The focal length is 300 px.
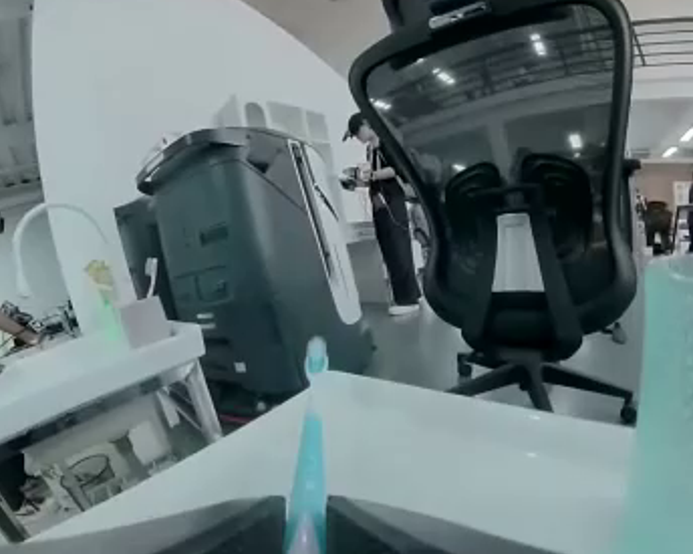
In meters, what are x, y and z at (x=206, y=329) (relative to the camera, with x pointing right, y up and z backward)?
(-0.498, -0.173, -1.005)

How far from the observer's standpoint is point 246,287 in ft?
3.03

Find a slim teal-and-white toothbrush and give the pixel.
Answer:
(303,506)

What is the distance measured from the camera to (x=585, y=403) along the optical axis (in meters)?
0.77

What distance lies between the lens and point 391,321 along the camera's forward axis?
2224 mm

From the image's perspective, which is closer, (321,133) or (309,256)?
(309,256)

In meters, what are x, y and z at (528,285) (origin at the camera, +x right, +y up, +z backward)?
(0.367, -0.003, -0.583)

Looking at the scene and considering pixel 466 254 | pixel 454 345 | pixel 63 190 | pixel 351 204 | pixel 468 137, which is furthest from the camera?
pixel 351 204

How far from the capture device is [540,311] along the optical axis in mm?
584

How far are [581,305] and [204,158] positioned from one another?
3.564 ft

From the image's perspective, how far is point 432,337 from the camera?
1.73 metres

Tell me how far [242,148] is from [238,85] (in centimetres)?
202.5

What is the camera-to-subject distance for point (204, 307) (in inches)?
39.29

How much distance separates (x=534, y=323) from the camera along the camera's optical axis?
0.60m

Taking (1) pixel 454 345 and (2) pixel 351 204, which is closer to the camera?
(1) pixel 454 345

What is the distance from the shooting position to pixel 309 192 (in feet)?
3.76

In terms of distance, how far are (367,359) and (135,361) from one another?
1.06m

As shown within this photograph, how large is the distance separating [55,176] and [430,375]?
1669mm
